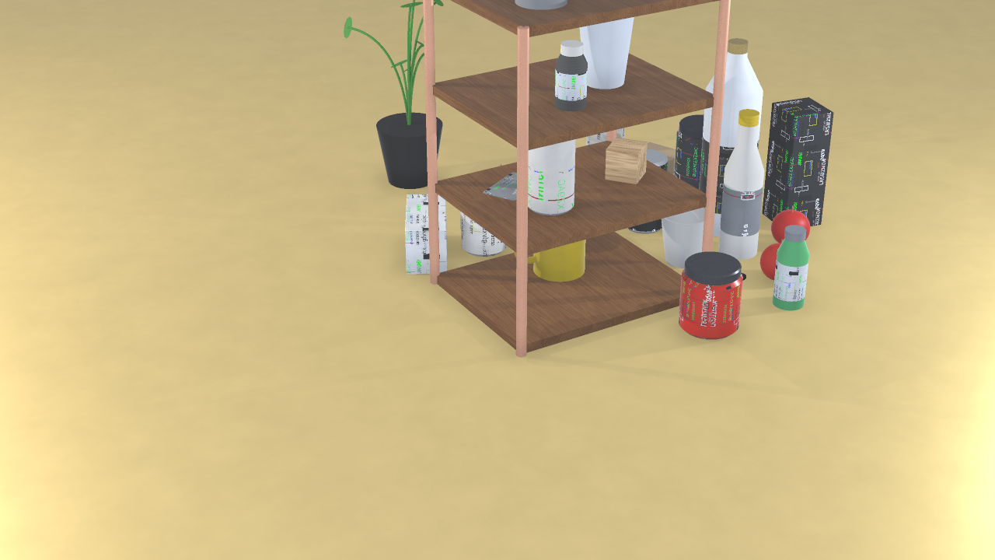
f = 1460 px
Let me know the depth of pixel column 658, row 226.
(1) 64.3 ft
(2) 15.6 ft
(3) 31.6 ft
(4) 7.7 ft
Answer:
(4)
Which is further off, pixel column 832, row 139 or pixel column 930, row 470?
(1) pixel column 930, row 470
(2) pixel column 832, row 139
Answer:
(2)
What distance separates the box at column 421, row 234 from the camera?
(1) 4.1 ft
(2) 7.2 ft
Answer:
(2)
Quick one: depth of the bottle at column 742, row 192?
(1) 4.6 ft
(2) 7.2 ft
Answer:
(2)
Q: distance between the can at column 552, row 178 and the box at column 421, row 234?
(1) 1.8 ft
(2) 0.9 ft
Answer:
(2)
